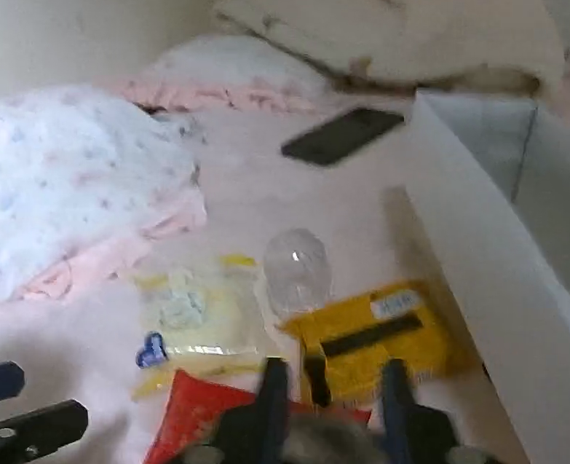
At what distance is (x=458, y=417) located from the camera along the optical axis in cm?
20.6

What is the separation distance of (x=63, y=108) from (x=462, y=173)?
1.597ft

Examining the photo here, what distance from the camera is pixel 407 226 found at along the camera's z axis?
36.2 centimetres

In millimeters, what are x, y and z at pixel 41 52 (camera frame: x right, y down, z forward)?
(-418, -305, 633)

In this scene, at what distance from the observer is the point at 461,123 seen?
285 mm

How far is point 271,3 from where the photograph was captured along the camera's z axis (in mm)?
752

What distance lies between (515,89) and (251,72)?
1.360 ft

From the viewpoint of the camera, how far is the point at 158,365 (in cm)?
24.9

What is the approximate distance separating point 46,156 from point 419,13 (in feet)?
1.88

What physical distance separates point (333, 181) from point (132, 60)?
0.58m

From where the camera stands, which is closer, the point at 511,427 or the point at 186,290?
the point at 511,427

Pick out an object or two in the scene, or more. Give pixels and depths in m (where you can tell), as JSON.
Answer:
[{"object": "glove", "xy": [332, 459]}, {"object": "long white box", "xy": [507, 313], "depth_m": 0.156}]

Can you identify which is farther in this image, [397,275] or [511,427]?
[397,275]

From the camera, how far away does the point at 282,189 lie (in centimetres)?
46.0

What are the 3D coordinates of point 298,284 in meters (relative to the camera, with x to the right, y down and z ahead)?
(0.008, 0.032, 0.269)

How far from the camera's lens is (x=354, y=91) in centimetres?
72.1

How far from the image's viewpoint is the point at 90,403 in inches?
10.02
